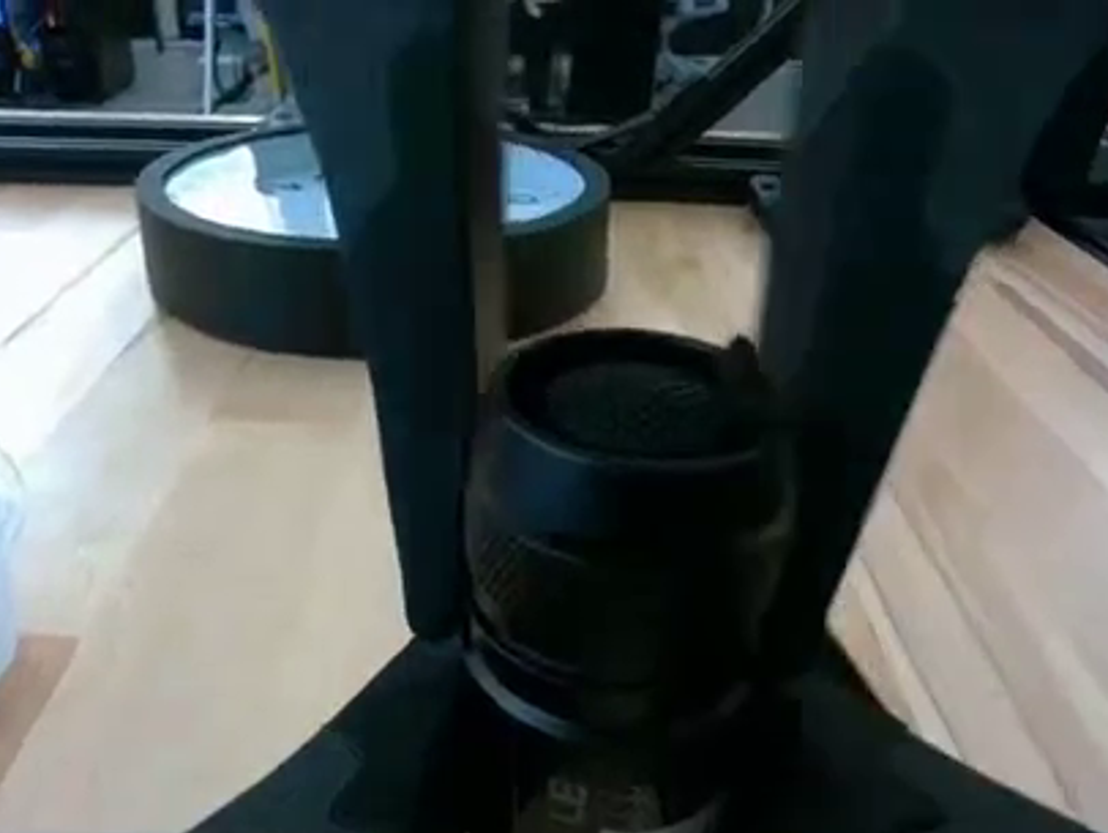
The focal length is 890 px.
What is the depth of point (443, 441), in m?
0.080
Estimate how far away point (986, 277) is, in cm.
40.3
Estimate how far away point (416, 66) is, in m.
0.069
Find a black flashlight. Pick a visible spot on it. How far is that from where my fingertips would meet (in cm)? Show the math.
Where the fingertips would meet: pixel (587, 658), depth: about 11.0 cm
Black flashlight: pixel (620, 547), depth: about 6.8 cm
Ahead = object depth - fingertip depth = 6.8 - 11.0 = -4.2 cm
Right of the fingertips: about -0.1 cm
Down from the fingertips: about -1.6 cm
Distance = sqrt(ahead^2 + right^2 + down^2) = sqrt((-4.2)^2 + (-0.1)^2 + (-1.6)^2) = 4.5 cm
